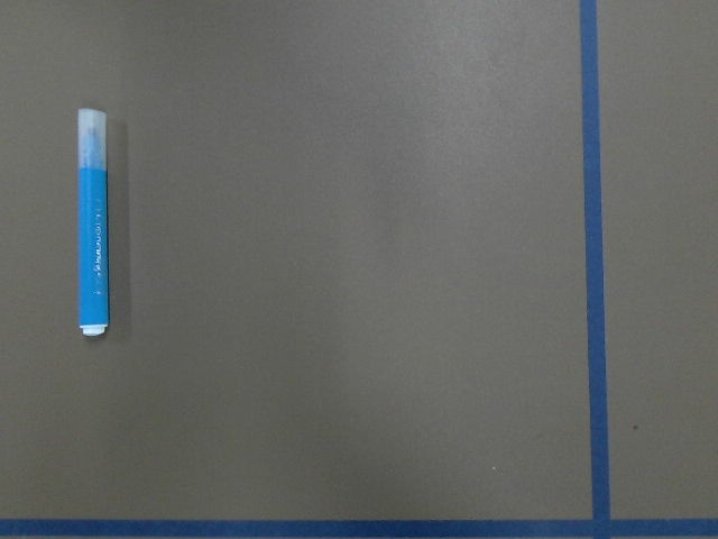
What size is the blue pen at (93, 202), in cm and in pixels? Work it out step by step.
Real span: about 13.3 cm
Edge pixels: (93, 110), (93, 335)
Apparent span = 335 - 110 = 225 px
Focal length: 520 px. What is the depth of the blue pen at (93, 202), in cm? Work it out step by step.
Depth = focal length * real span / apparent span = 520 * 13.3 / 225 = 30.7 cm
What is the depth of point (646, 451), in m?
0.298
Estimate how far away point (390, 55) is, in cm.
31.6
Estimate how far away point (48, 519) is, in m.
0.305
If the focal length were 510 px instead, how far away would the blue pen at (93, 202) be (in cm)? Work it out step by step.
Depth = focal length * real span / apparent span = 510 * 13.3 / 225 = 30.1 cm
